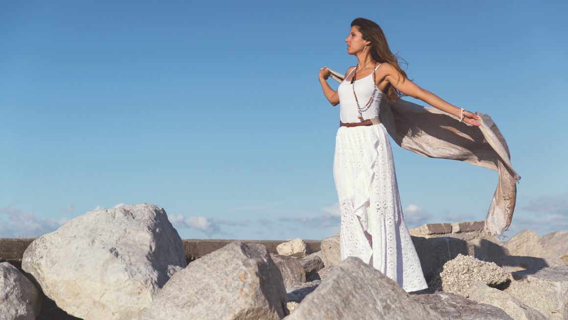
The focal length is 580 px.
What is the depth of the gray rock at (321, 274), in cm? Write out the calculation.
Edge pixels: (306, 277), (334, 266)
Physical size ≈ 37.2 cm
Apparent size = √((334 - 306)² + (277 - 266)²) = 30 px
Depth = focal length · physical size / apparent size = 580 · 37.2 / 30 = 719.2 cm
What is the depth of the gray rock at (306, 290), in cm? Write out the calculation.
Edge pixels: (290, 301), (315, 280)
Physical size ≈ 28.6 cm
Apparent size = √((315 - 290)² + (301 - 280)²) = 33 px
Depth = focal length · physical size / apparent size = 580 · 28.6 / 33 = 502.7 cm
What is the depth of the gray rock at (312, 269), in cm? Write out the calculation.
Edge pixels: (303, 269), (323, 261)
Physical size ≈ 27.6 cm
Apparent size = √((323 - 303)² + (269 - 261)²) = 22 px
Depth = focal length · physical size / apparent size = 580 · 27.6 / 22 = 727.6 cm
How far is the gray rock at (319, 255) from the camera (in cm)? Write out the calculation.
Edge pixels: (305, 257), (330, 265)
Physical size ≈ 37.2 cm
Apparent size = √((330 - 305)² + (265 - 257)²) = 26 px
Depth = focal length · physical size / apparent size = 580 · 37.2 / 26 = 829.8 cm
